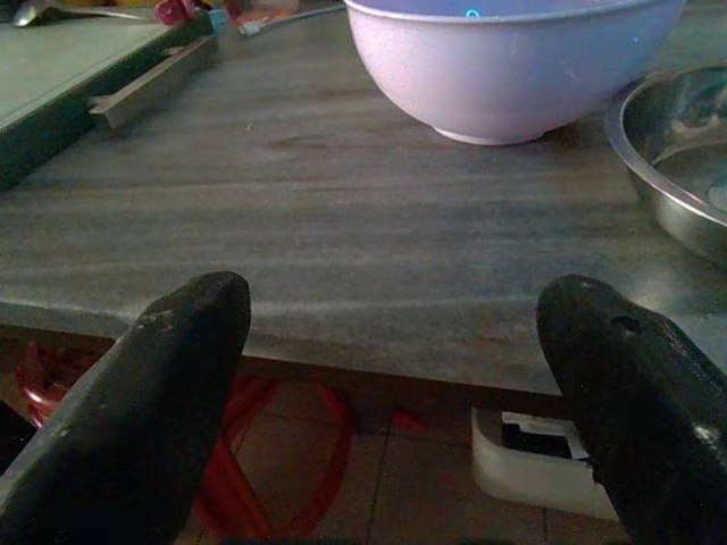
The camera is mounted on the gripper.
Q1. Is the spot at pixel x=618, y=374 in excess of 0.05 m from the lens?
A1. Yes

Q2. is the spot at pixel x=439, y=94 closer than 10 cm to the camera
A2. No

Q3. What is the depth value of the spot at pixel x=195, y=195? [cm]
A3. 19.3 cm

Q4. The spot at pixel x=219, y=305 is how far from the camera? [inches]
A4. 3.3 in

